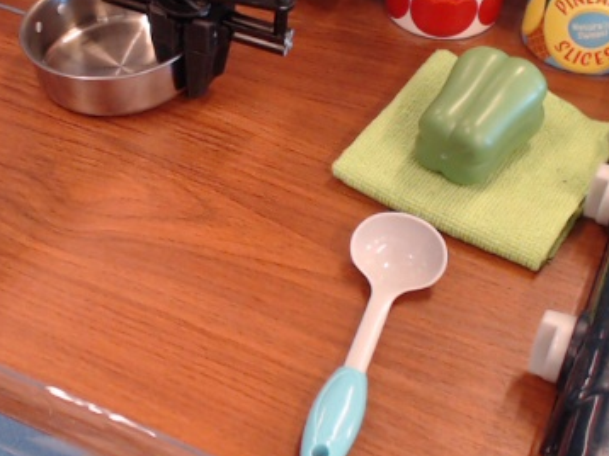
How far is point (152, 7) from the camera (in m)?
0.501
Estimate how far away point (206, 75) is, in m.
0.517
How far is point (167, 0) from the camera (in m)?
0.501
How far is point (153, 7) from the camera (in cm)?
50.1
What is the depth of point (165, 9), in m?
0.501
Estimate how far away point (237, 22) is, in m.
0.496
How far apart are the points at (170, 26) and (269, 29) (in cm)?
4.9
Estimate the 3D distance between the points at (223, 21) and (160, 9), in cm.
3.2
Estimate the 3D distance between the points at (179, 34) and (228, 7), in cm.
3.4
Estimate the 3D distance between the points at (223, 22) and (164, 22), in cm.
3.1
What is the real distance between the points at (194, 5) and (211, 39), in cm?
2.1
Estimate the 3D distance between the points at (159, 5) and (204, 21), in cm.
2.5
